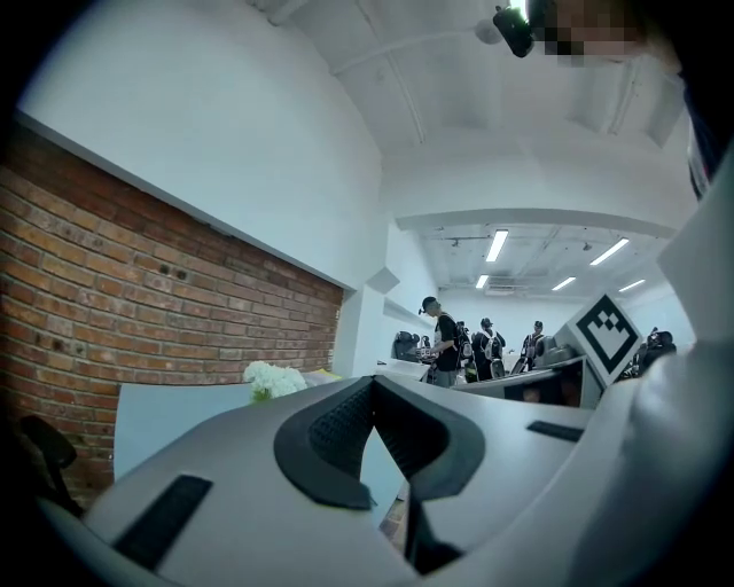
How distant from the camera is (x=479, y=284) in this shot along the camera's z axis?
4.598m

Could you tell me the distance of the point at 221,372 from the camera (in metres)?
0.599

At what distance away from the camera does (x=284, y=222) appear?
2.490 feet

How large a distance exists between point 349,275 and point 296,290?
0.400 m

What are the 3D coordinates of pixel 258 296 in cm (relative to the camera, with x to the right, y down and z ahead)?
(-55.9, 2.6, 78.8)

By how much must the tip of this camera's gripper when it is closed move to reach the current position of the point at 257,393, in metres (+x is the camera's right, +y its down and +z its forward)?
(-0.220, 0.142, 0.157)

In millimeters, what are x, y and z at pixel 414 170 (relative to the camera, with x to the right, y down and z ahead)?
(459, -1236, 1532)

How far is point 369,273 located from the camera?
52.96 inches

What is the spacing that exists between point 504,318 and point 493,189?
15.707 feet

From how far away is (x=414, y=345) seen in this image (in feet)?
9.369

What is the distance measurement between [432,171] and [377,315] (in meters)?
1.495

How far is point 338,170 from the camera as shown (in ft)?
3.566

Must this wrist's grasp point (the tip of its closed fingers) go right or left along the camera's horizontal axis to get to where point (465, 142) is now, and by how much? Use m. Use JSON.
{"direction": "right", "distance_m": 0.993}

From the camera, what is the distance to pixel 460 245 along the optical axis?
3.387m

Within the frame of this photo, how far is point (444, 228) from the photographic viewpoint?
292.9 cm

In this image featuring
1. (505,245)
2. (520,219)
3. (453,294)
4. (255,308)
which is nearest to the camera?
(255,308)

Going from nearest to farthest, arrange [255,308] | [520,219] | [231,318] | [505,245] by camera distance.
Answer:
1. [231,318]
2. [255,308]
3. [520,219]
4. [505,245]

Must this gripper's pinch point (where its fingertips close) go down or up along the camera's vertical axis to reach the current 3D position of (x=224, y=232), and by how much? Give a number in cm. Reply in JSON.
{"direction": "up", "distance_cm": 31.1}

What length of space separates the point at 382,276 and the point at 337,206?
63.4 centimetres

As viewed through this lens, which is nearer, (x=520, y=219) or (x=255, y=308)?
(x=255, y=308)

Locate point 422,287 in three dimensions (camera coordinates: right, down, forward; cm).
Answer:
(110.0, -8.2, 350.8)

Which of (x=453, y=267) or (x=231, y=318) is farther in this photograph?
(x=453, y=267)

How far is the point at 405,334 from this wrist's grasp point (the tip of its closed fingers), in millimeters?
2701

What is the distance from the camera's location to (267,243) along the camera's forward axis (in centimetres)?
68.9

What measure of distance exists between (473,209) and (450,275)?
4.101 meters

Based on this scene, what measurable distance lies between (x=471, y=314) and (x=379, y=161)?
4.935 m
